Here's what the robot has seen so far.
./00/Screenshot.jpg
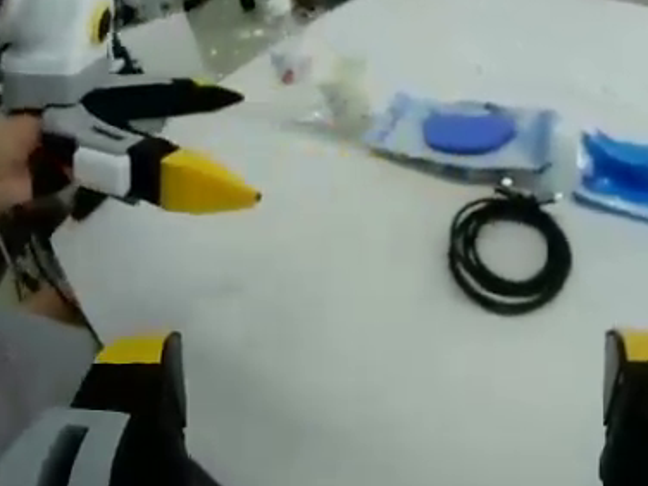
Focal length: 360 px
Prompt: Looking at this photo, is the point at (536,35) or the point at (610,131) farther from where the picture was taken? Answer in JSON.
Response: {"value": "point at (536,35)"}

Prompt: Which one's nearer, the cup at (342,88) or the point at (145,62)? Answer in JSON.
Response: {"value": "cup at (342,88)"}

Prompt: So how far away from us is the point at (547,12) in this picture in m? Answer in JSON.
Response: {"value_m": 0.563}

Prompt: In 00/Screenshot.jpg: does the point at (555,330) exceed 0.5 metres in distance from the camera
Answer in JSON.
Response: {"value": false}

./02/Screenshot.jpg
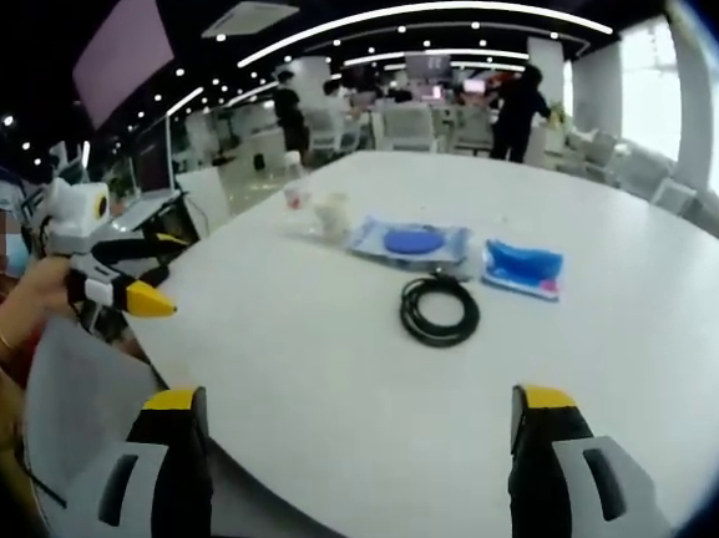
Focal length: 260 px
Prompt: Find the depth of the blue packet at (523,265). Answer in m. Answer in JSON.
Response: {"value_m": 0.345}

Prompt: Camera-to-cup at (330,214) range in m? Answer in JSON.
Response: {"value_m": 0.472}

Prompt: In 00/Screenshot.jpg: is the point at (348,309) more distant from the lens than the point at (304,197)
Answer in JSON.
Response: {"value": false}

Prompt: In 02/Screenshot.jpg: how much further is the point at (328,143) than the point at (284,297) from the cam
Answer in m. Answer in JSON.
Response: {"value_m": 2.458}

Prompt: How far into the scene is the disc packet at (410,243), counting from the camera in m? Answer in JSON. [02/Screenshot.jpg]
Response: {"value_m": 0.446}

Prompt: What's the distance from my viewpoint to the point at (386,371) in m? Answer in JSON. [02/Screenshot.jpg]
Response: {"value_m": 0.271}

